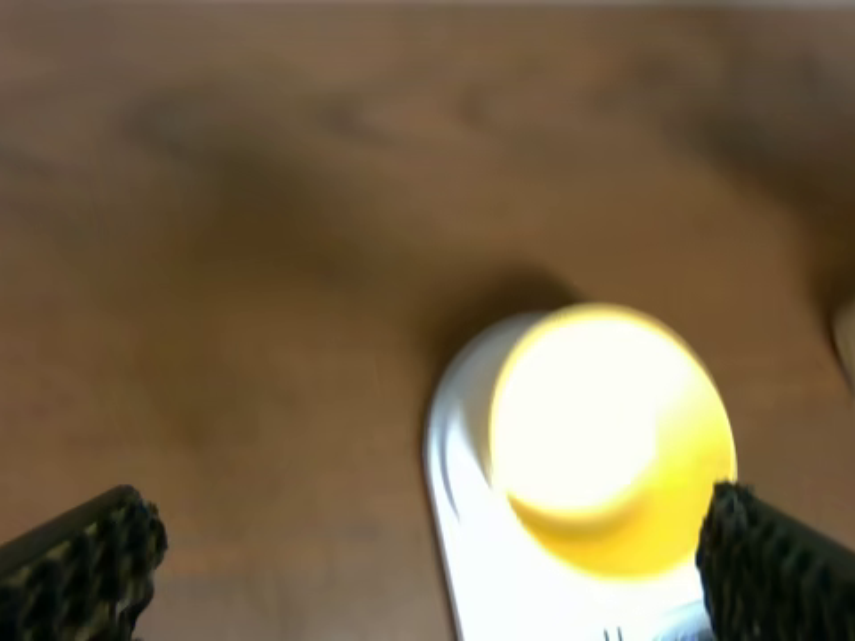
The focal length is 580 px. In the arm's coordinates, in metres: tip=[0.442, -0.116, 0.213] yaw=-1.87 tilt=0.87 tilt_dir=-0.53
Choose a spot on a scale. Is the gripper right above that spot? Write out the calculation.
Scale: at (524, 597)
Going straight down, the gripper lands at: (316, 543)
Error right in the picture ≈ 0.100 m
Error up in the picture ≈ -0.023 m
Picture right, in the arm's axes = (cos(yaw), sin(yaw)) = (cos(-1.87), sin(-1.87)) = (-0.295, -0.956)
Picture up, in the arm's axes = (-sin(yaw), cos(yaw)) = (0.956, -0.295)
Move = error right * picture right + error up * picture up = 0.100 * (-0.295, -0.956) + (-0.023) * (0.956, -0.295) = (-0.051, -0.089) m
Target = tip + move = (0.442, -0.116) + (-0.051, -0.089) = (0.391, -0.205) m
Distance to move = sqrt((-0.051)^2 + (-0.089)^2) = 0.103 m
Lined up (within 0.02 m)? 0.103 >= 0.02, so no
